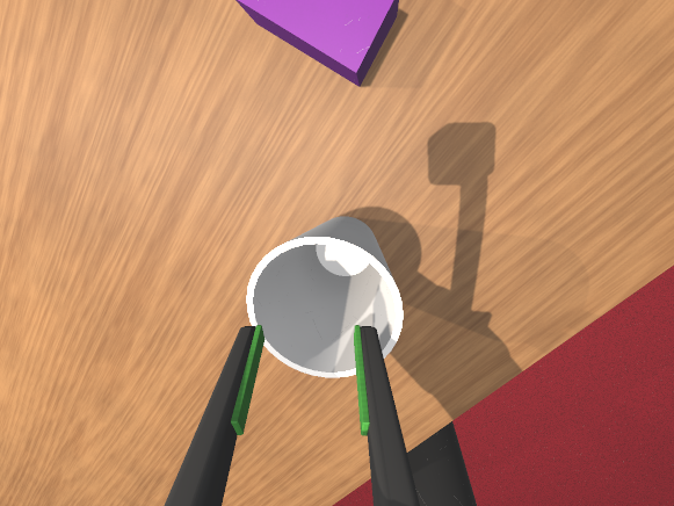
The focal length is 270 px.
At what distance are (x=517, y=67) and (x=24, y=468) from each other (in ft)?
2.27

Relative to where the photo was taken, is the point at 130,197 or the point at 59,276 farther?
the point at 59,276

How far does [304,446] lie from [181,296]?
188 mm

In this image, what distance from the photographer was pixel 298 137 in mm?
180

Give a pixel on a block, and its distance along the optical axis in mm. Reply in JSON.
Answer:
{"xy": [324, 12], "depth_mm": 131}

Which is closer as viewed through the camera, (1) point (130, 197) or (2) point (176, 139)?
(2) point (176, 139)

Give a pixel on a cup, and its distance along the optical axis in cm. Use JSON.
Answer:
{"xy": [325, 297], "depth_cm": 17.7}

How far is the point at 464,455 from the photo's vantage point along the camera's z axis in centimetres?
125.3

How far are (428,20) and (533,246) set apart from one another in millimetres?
151

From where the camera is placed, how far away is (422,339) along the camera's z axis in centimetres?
21.8

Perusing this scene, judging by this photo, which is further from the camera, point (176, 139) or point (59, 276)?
point (59, 276)

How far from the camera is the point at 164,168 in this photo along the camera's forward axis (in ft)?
0.66

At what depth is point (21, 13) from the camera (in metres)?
0.18

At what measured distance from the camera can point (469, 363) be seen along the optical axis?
219 mm

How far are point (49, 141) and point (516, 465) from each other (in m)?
1.75

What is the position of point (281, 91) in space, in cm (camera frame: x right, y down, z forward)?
(-3.6, -10.4, 17.3)

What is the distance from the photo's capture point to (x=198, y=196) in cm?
20.4

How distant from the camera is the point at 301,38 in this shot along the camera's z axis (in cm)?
13.6

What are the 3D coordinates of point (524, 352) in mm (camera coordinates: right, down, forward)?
(138, 73, 209)
